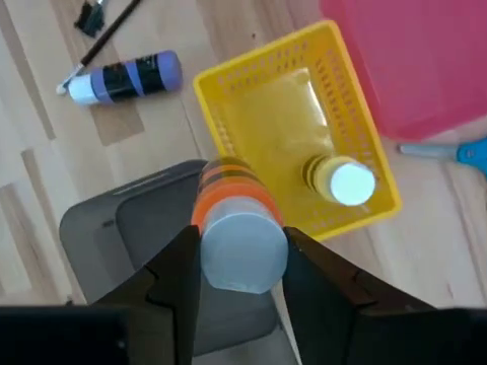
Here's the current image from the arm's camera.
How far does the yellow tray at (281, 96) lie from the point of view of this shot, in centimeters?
30.0 centimetres
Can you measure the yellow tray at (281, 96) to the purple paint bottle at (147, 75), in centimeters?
12.1 centimetres
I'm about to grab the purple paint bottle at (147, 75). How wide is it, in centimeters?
3.0 centimetres
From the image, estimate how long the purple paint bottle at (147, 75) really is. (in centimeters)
10.3 centimetres
